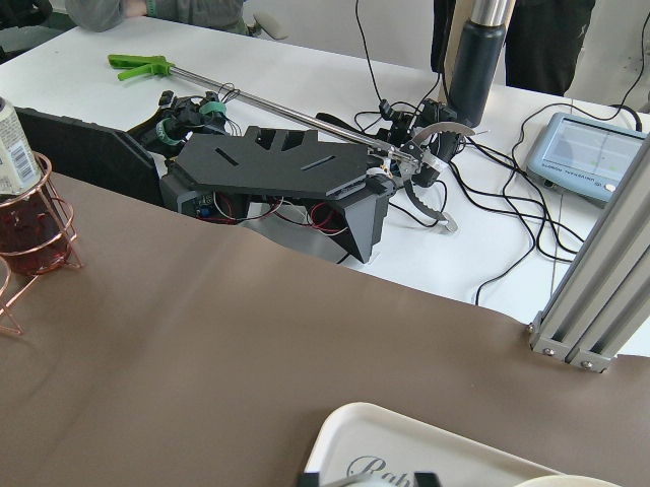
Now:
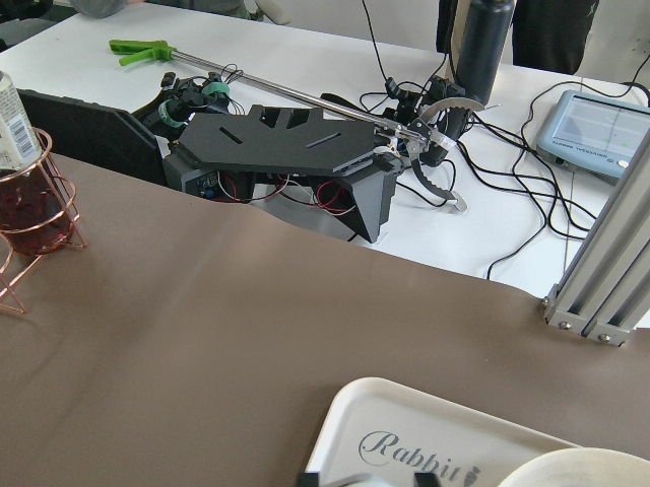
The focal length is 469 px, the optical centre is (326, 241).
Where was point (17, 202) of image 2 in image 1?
[16, 223]
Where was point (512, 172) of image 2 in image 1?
[502, 194]
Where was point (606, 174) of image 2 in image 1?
[594, 197]
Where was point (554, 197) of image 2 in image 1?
[542, 219]
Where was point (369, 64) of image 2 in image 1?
[364, 82]
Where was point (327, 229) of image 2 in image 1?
[320, 248]
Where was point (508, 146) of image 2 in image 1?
[499, 167]
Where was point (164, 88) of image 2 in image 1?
[161, 107]
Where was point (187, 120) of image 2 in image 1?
[184, 138]
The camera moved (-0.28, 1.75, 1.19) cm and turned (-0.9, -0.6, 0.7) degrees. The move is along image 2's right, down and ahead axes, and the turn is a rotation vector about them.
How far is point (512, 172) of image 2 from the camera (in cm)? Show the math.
In image 1: (502, 194)
Lens distortion: small
Corrected for the turn = (502, 194) rotated by (0.9, 0.6, -0.7) degrees = (507, 184)
Disparity in y = 184 − 172 = 12 px
Pixels from centre = 184 − 241 = -57 px
Depth = (focal length × move down − pixels from centre × move ahead) / disparity = (469 × 1.75 − (-57) × 1.19) / 12 = (820.75 − (-67.83)) / 12 = 888.58 / 12 = 74.0 cm
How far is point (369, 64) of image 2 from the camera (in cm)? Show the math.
In image 1: (364, 82)
Lens distortion: small
Corrected for the turn = (364, 82) rotated by (0.9, 0.6, -0.7) degrees = (367, 73)
Disparity in y = 73 − 64 = 9 px, too small to triangulate
Depth ≈ 98.8 cm
